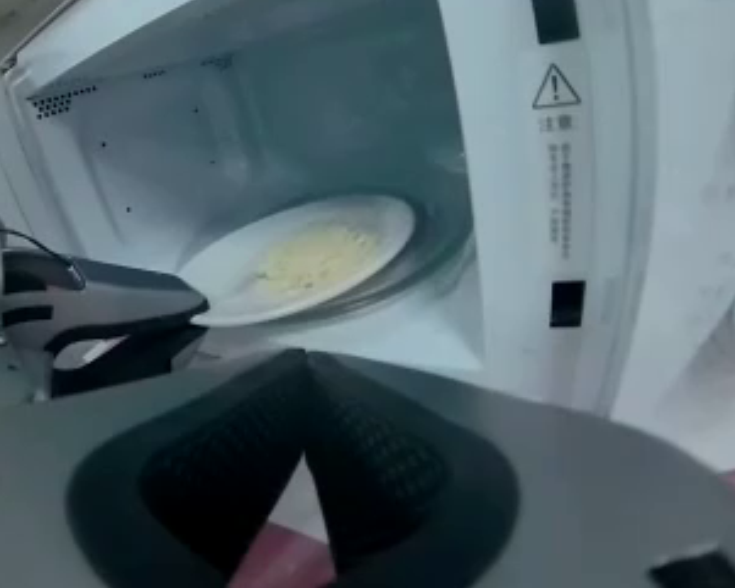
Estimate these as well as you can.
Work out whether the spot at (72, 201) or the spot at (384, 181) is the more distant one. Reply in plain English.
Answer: Between the spot at (72, 201) and the spot at (384, 181), the one lying at greater depth is the spot at (384, 181).
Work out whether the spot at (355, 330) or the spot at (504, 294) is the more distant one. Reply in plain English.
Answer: Between the spot at (355, 330) and the spot at (504, 294), the one lying at greater depth is the spot at (355, 330).
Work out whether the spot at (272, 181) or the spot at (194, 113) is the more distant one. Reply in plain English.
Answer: Between the spot at (272, 181) and the spot at (194, 113), the one lying at greater depth is the spot at (272, 181).
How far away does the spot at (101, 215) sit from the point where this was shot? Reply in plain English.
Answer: In this image, the depth of the spot at (101, 215) is roughly 9.6 inches.
